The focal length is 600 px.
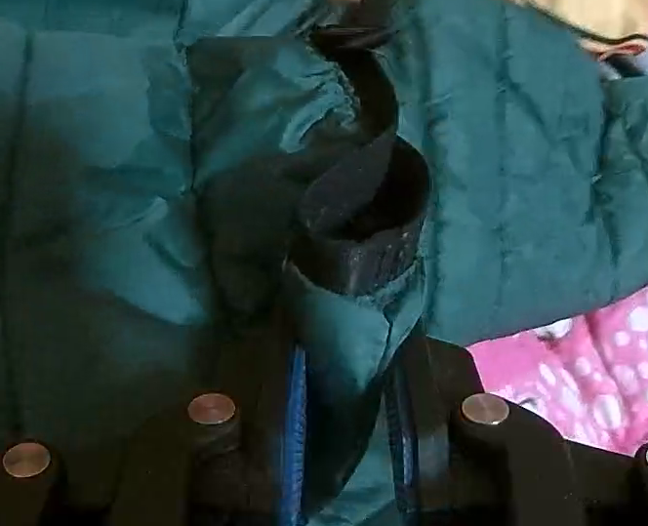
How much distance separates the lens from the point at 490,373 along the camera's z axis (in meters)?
0.292

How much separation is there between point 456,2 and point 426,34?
27 millimetres

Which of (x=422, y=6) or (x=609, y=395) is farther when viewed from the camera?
(x=609, y=395)

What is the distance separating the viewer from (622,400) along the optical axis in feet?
1.064

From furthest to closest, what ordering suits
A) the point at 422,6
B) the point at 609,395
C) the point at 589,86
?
1. the point at 609,395
2. the point at 589,86
3. the point at 422,6

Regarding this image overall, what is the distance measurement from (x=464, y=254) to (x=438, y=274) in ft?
0.050

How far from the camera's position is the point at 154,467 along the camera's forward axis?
0.227ft

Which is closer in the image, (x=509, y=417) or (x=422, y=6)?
(x=509, y=417)

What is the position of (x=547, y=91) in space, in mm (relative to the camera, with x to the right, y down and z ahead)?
(107, -79, 263)

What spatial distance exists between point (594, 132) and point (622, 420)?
6.87 inches

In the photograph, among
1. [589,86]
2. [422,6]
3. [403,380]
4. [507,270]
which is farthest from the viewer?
[589,86]

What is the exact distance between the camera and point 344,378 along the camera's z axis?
0.097 m

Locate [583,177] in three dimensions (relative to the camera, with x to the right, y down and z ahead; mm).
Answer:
(143, -44, 307)

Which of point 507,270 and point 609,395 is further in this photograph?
point 609,395

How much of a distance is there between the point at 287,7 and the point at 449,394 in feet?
0.632

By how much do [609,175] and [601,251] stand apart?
53 millimetres

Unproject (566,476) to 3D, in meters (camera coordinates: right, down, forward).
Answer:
(0.029, 0.028, 0.067)

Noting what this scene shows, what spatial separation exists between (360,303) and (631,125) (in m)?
0.331

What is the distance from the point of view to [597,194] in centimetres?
32.9

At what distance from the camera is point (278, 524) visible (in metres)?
0.070

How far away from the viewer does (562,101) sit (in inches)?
10.76

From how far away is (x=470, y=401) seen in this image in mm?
82

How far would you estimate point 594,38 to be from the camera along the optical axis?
36.4cm
